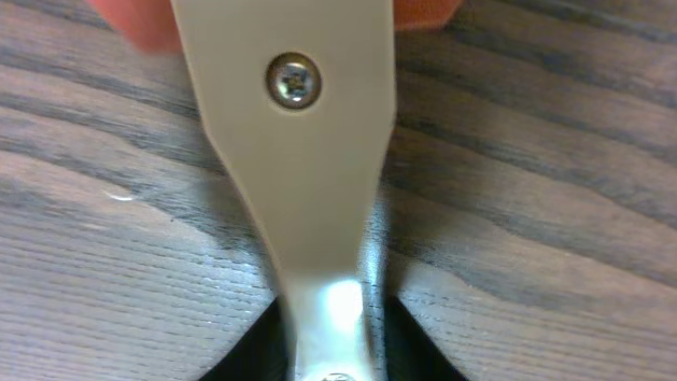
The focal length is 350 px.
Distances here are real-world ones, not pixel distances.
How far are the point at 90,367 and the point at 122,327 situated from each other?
2.4cm

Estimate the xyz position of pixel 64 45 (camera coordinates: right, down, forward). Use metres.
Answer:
(-0.057, -0.030, 0.072)

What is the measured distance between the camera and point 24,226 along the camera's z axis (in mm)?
91

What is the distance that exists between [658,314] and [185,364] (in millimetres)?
144

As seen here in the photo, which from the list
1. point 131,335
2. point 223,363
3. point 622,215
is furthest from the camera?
point 131,335

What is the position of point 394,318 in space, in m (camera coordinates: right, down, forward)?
(0.013, 0.029, 0.078)

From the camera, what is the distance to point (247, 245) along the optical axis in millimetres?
93

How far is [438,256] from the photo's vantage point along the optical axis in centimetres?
9.3

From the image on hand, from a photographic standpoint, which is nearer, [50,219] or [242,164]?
[242,164]

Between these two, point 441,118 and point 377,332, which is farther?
point 377,332

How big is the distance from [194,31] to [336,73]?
0.91 inches

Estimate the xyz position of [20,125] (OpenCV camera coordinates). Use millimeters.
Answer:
(-73, -15, 80)

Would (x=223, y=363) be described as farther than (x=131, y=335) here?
No

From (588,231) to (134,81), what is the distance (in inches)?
4.53

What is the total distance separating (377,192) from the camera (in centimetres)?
8.5

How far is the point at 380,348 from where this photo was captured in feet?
0.350

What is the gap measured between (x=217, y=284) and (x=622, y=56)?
4.37 inches

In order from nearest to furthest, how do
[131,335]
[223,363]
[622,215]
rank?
[223,363], [622,215], [131,335]

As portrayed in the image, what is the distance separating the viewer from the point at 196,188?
86 mm

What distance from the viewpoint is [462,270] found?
9.5cm

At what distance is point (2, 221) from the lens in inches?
3.57

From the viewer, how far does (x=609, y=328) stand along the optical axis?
0.338 feet
